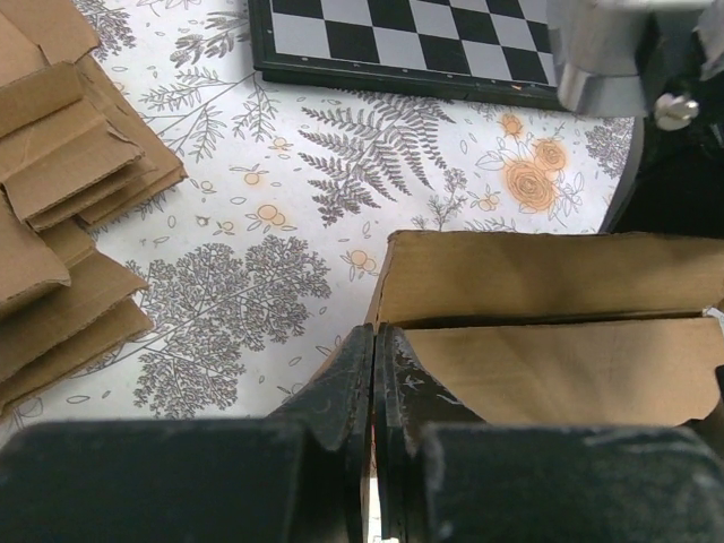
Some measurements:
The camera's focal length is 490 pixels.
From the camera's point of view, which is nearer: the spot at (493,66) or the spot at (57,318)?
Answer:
The closer one is the spot at (57,318).
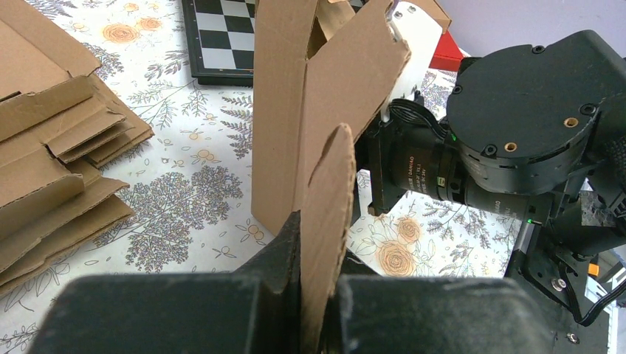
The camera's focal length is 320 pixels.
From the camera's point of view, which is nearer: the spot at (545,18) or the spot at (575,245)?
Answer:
The closer one is the spot at (575,245).
